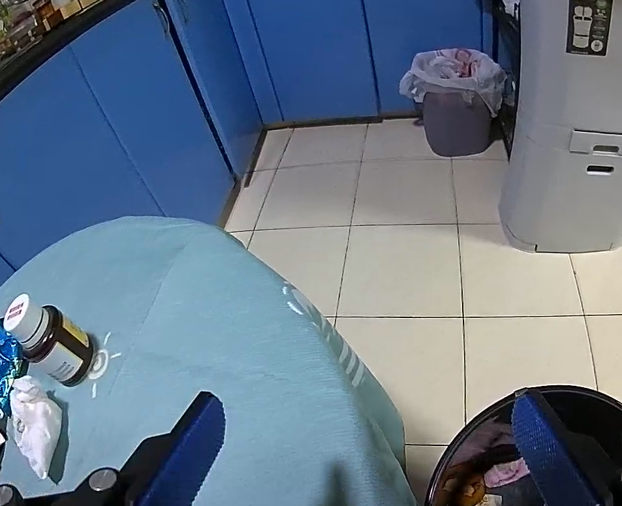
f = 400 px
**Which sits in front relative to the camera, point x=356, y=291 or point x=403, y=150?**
Point x=356, y=291.

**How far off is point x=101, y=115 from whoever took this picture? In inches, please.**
29.2 in.

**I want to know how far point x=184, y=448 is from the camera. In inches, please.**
3.4 in.

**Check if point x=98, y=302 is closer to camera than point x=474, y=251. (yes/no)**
Yes.

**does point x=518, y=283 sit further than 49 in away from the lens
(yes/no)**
No.

